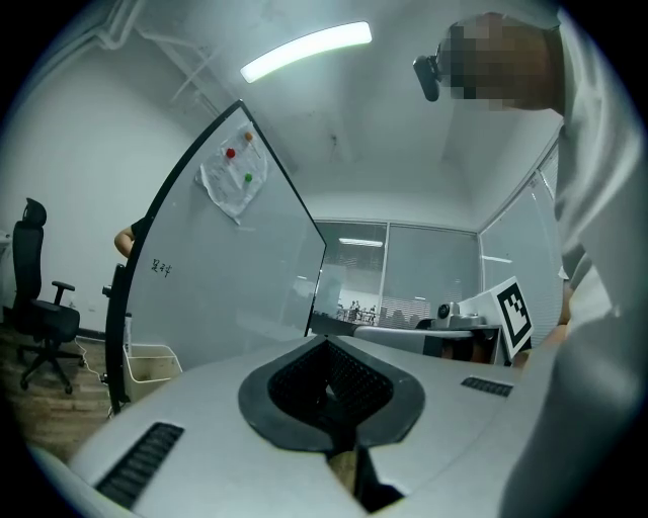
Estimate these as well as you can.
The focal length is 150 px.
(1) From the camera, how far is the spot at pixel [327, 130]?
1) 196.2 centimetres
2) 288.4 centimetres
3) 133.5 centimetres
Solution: 1)
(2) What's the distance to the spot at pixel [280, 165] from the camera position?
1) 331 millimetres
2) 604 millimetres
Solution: 2)
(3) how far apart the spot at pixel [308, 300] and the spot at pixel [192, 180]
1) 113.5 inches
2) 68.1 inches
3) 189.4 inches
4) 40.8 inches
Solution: 4)
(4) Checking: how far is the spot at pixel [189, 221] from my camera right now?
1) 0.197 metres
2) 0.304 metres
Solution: 2)
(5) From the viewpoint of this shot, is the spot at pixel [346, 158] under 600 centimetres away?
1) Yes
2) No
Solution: 1)
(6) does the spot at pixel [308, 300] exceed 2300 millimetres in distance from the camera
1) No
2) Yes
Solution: 1)
